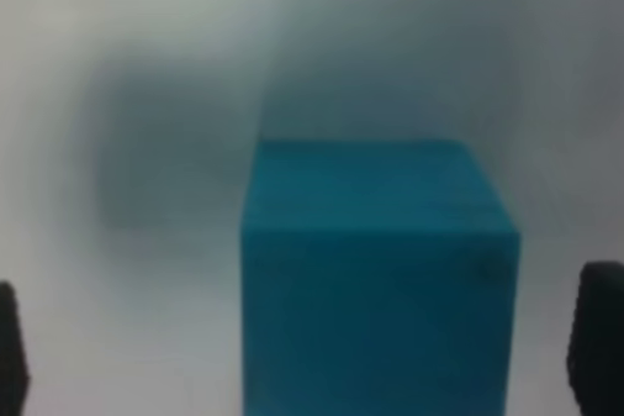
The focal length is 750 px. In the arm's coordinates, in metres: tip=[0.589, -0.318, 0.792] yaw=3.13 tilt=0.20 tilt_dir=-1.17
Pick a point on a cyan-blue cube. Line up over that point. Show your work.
Cyan-blue cube: at (379, 267)
Spot straight below the gripper: (280, 307)
Gap right in the picture ~ 0.014 m
Gap up in the picture ~ 0.011 m
Picture right, in the arm's axes = (cos(yaw), sin(yaw)) = (cos(3.13), sin(3.13)) = (-1.000, 0.012)
Picture up, in the arm's axes = (-sin(yaw), cos(yaw)) = (-0.012, -1.000)
Move = gap right * picture right + gap up * picture up = 0.014 * (-1.000, 0.012) + 0.011 * (-0.012, -1.000) = (-0.014, -0.011) m
Goal = tip + move = (0.589, -0.318) + (-0.014, -0.011) = (0.575, -0.329) m
Distance to move = sqrt((-0.014)**2 + (-0.011)**2) = 0.018 m
Lined up to begin with (within 0.02 m)? 0.018 < 0.02, so yes
